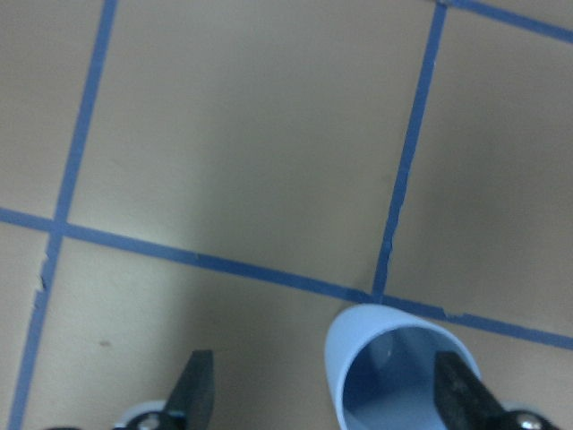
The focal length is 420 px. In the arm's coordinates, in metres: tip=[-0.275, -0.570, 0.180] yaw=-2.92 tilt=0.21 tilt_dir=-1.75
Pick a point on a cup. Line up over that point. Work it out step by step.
Cup: at (380, 349)
Going straight down, the gripper lands at: (287, 304)
Offset right in the image ≈ 0.077 m
Offset up in the image ≈ -0.040 m
Image right, in the arm's axes = (cos(yaw), sin(yaw)) = (cos(-2.92), sin(-2.92)) = (-0.976, -0.220)
Image up, in the arm's axes = (-sin(yaw), cos(yaw)) = (0.220, -0.976)
Move = offset right · image right + offset up · image up = 0.077 · (-0.976, -0.220) + (-0.040) · (0.220, -0.976) = (-0.084, 0.022) m
Goal = tip + move = (-0.275, -0.570) + (-0.084, 0.022) = (-0.359, -0.548) m
Length of the move = √((-0.084)² + 0.022²) = 0.087 m
Lined up before the move (within 0.02 m)? 0.087 ≥ 0.02, so no
